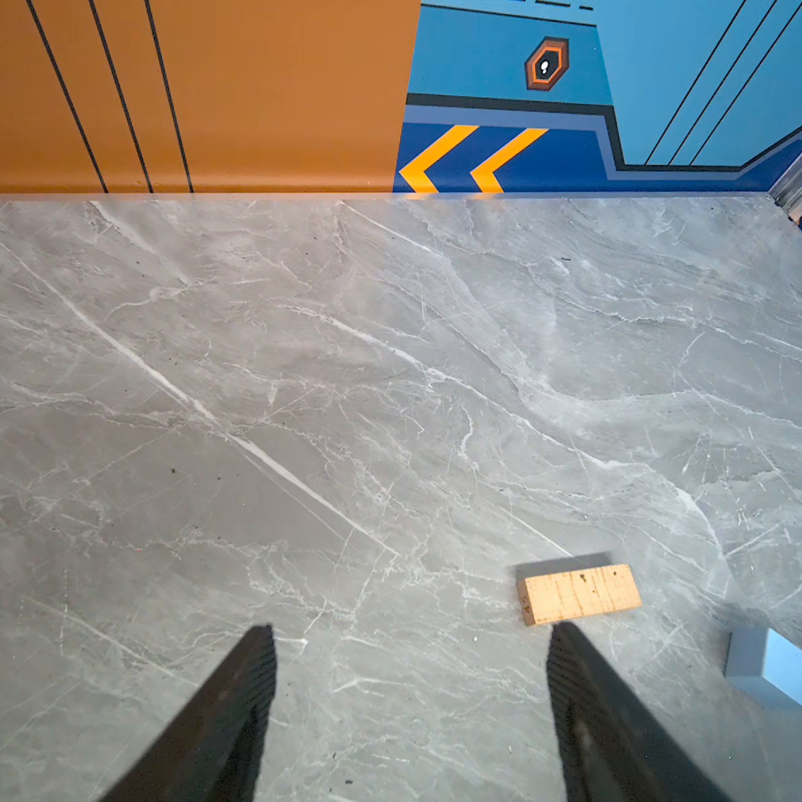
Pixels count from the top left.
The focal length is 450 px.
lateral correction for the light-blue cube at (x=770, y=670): right
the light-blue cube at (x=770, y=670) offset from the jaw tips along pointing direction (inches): 4.1
